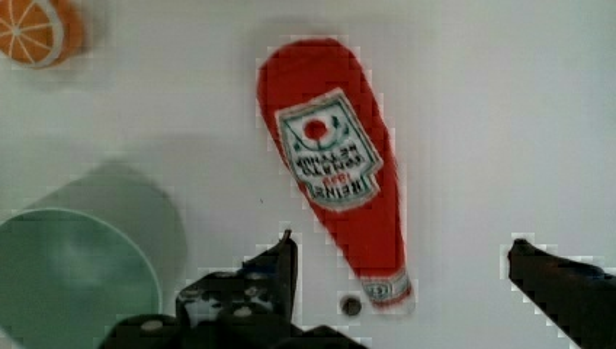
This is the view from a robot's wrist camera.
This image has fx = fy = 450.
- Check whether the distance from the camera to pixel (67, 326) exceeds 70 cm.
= No.
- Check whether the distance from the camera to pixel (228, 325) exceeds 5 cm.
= Yes.
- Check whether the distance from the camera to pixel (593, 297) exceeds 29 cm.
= No.
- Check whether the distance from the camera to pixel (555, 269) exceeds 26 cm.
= No.
